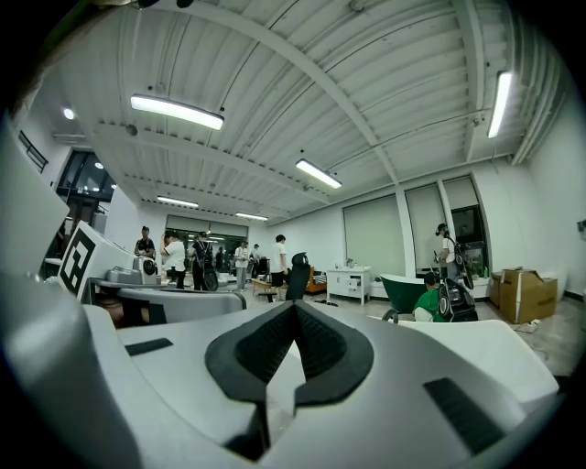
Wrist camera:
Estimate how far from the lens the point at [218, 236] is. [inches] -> I'd say 207.1 inches.
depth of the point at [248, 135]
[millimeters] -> The point at [248, 135] sits about 1852 millimeters away.
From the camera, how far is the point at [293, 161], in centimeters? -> Roughly 255.4 centimeters from the viewpoint.
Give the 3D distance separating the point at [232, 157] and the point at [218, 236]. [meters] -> The distance is about 3.951 meters.
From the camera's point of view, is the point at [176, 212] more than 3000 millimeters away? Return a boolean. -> True
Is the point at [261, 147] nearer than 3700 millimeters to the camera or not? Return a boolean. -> True
